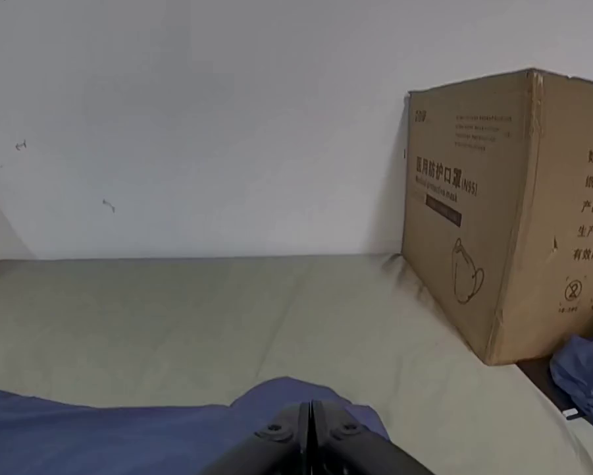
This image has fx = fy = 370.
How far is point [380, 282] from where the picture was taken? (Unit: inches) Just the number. 36.9
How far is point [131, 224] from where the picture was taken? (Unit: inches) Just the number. 44.2
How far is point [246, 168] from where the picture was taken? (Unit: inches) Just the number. 42.6
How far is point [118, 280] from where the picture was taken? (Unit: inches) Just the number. 39.1
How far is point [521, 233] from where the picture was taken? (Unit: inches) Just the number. 20.0
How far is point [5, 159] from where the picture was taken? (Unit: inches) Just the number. 41.0
